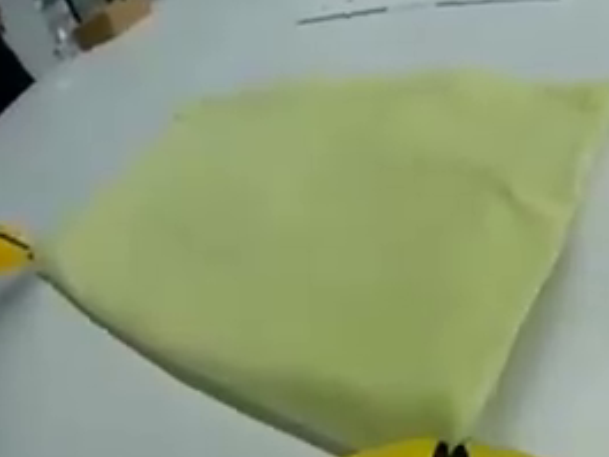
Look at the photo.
The estimated depth of the point at (191, 19) from the camera is 84.4 centimetres.
The point at (444, 95) appears at a camera distance of 25.9 centimetres.
Of the point at (600, 380) and the point at (325, 196), nearest the camera position is the point at (600, 380).
A straight line from the point at (191, 19) to the point at (600, 380) would be 89.9 centimetres long.
